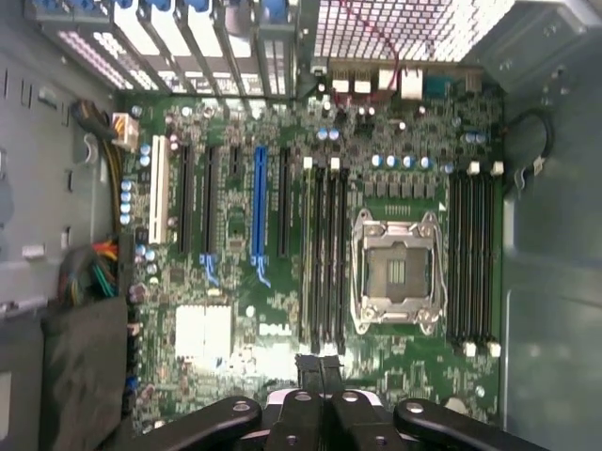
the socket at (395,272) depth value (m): 0.312
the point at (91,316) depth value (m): 0.235
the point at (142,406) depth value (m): 0.305
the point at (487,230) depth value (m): 0.315
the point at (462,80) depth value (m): 0.303
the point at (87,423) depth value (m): 0.234
